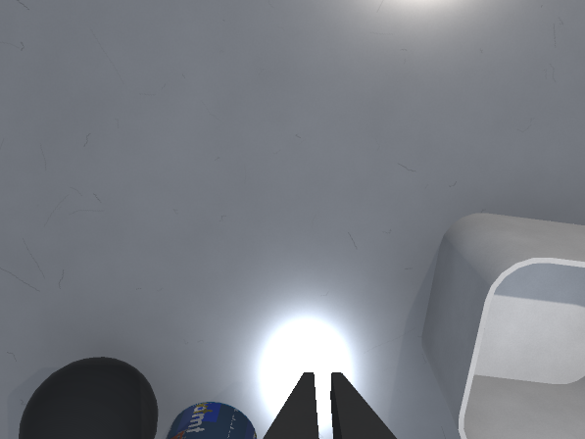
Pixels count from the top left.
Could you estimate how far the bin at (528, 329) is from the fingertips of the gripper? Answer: approx. 16.6 centimetres
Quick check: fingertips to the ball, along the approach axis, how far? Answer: approx. 6.1 centimetres
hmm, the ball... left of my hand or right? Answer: left
